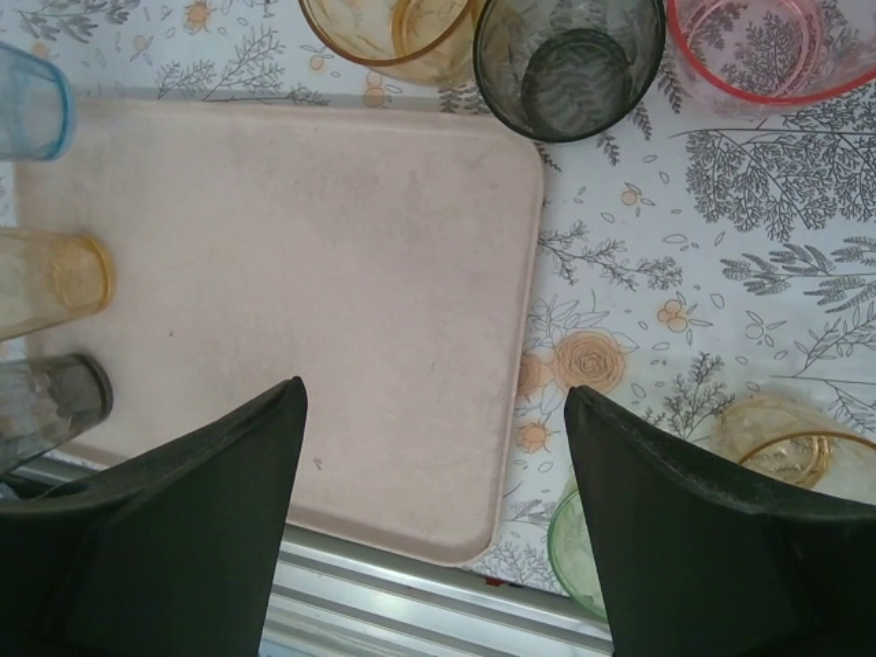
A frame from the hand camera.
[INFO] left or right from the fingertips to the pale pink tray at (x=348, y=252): left
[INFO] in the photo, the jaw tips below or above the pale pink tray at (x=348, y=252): below
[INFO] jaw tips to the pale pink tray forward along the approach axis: 6.6 inches
